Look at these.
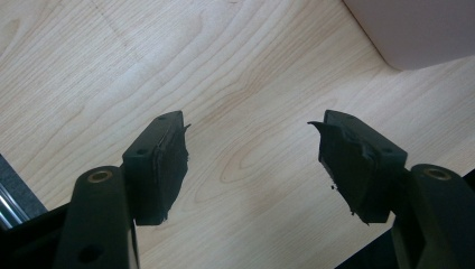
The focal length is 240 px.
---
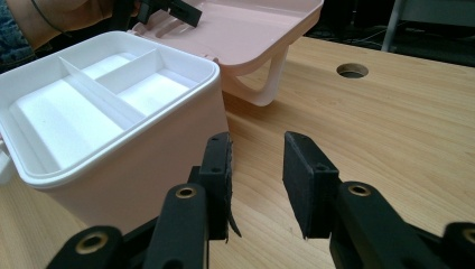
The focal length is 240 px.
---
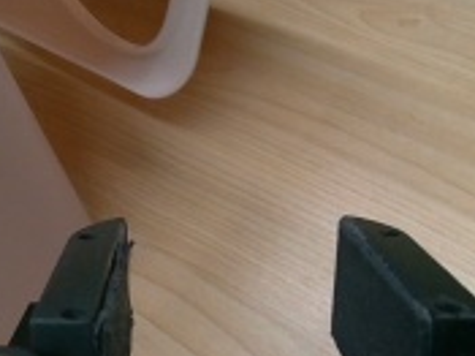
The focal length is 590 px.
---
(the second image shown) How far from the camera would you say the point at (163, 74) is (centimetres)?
approx. 26.5 cm
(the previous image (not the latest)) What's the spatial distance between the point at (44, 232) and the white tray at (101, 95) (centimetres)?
approx. 17.2 cm
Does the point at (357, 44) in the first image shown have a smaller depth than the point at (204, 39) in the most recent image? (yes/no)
yes
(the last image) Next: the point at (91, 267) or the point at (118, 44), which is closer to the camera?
the point at (91, 267)
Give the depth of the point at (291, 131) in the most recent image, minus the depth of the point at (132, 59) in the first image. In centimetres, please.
4.0 cm
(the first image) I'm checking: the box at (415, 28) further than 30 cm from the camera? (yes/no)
no
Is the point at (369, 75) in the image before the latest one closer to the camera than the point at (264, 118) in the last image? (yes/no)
no
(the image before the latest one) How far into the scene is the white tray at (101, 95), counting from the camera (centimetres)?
approx. 22.5 cm
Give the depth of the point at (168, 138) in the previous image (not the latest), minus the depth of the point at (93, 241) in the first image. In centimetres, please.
13.4 cm
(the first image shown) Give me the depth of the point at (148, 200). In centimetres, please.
approx. 7.9 cm
